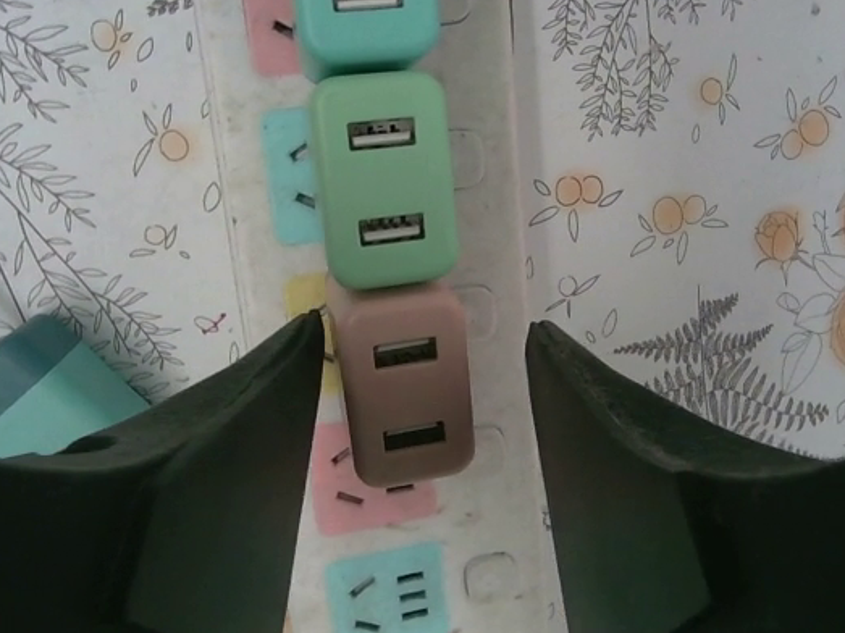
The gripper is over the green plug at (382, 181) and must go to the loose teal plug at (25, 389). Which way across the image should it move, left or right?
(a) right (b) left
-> (b) left
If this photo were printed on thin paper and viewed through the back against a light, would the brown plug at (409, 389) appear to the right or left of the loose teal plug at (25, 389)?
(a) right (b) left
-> (b) left
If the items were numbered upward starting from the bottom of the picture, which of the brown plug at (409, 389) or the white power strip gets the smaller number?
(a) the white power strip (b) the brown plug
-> (b) the brown plug
